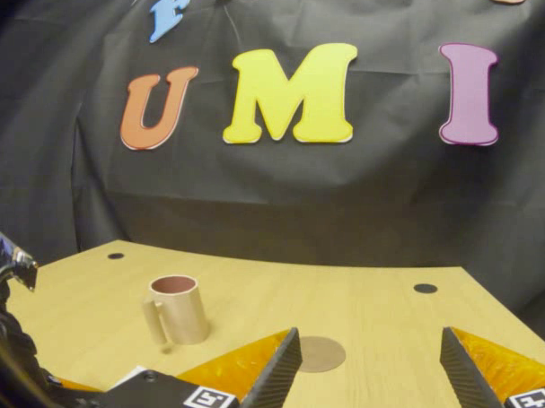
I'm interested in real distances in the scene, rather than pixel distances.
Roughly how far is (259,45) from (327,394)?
0.96m

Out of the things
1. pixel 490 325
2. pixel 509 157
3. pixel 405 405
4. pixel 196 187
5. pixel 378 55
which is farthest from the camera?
pixel 196 187

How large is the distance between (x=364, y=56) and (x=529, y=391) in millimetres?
821

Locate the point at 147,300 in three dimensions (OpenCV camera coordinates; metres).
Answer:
(-0.183, 0.142, 0.349)

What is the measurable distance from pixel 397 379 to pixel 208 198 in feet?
2.30

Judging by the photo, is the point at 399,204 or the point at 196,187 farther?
the point at 196,187

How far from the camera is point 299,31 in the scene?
727mm

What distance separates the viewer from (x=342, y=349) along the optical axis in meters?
0.37

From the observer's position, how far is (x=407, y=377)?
0.28 meters

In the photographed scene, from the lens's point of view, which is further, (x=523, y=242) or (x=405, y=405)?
(x=523, y=242)

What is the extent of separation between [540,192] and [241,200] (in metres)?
0.81

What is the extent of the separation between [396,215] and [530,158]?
0.40m

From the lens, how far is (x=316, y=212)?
73.2cm

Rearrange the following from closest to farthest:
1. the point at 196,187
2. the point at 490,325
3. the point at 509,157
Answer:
1. the point at 490,325
2. the point at 509,157
3. the point at 196,187

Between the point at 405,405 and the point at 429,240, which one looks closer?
the point at 405,405

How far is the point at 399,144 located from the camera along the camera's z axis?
627 mm

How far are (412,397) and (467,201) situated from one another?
0.56m

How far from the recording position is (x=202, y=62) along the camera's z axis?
0.85 meters

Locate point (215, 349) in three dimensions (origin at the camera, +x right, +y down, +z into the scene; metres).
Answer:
(-0.106, 0.242, 0.384)

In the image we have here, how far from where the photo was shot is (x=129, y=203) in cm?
95.6

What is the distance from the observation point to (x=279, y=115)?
754mm

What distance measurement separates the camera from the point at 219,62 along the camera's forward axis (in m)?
0.83

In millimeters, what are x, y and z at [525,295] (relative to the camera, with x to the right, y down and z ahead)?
(669, 306, 524)
